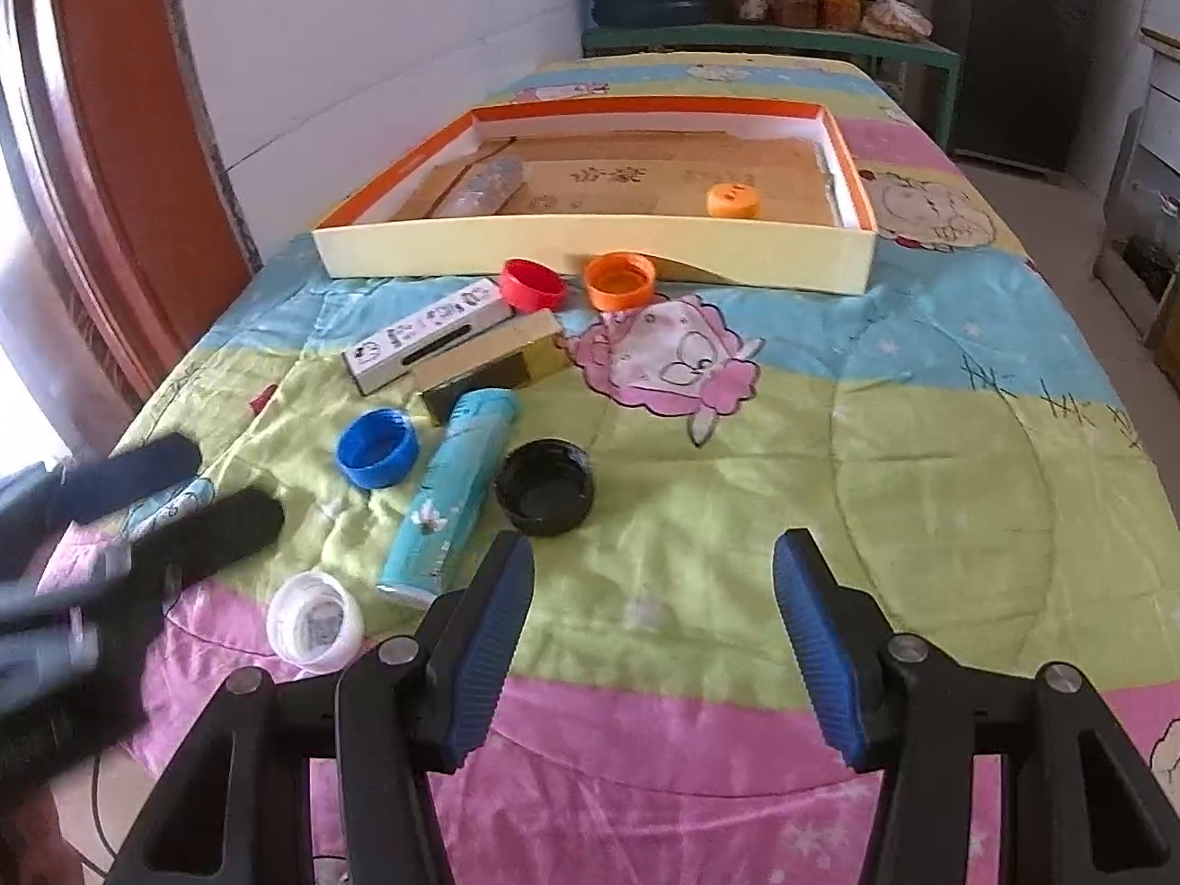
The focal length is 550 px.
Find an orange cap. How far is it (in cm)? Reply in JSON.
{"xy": [733, 200], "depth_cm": 28.5}
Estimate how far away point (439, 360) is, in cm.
19.8
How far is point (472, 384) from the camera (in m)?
0.196
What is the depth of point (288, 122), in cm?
31.0
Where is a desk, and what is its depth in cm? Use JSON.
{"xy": [934, 419], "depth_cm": 18.7}
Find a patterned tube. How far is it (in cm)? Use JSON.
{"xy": [451, 496], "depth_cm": 16.0}
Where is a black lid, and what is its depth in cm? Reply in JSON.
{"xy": [545, 488], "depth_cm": 16.8}
